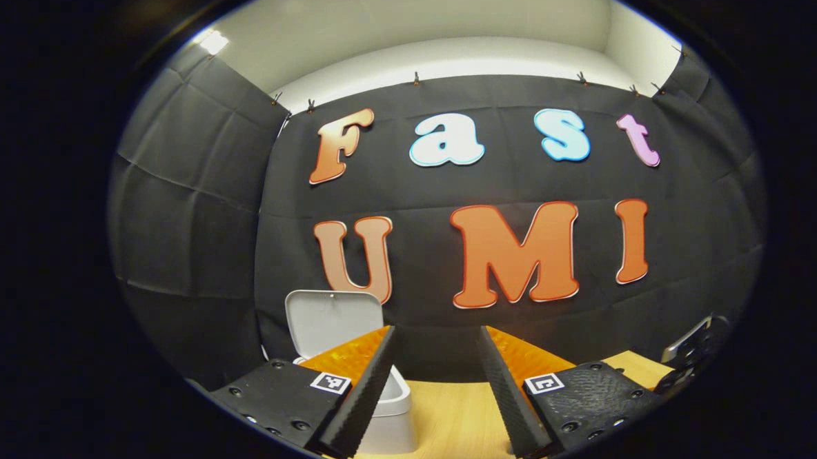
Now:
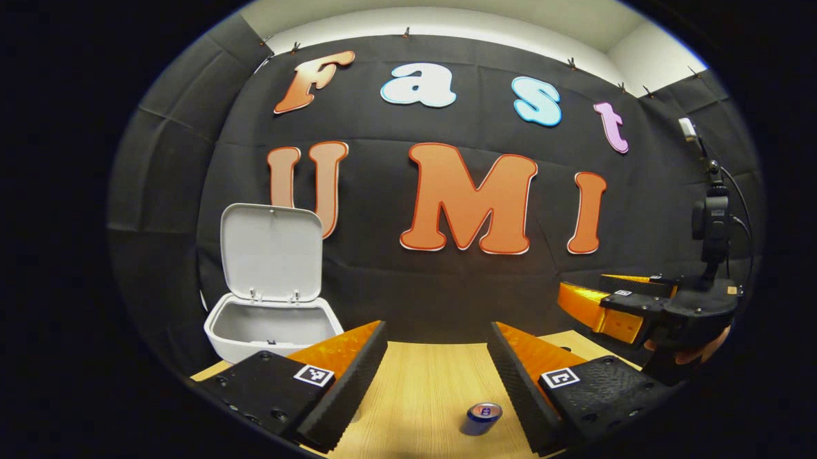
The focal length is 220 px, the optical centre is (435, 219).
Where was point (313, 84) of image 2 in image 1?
[341, 150]
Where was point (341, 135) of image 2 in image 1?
[381, 206]
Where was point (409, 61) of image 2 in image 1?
[429, 114]
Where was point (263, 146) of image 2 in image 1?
[307, 218]
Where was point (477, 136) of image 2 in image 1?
[512, 188]
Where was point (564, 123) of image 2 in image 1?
[594, 152]
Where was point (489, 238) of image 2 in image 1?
[539, 288]
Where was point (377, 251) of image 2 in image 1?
[433, 312]
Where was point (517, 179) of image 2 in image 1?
[559, 227]
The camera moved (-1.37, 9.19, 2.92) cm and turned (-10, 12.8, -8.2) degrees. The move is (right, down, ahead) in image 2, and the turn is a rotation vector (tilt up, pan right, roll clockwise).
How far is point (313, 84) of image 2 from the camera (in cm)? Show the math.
In image 1: (341, 150)
Lens distortion: too large to triangulate
Estimated depth ≈ 62.0 cm
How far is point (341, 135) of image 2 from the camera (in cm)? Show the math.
In image 1: (381, 206)
Lens distortion: too large to triangulate
Estimated depth ≈ 60.0 cm
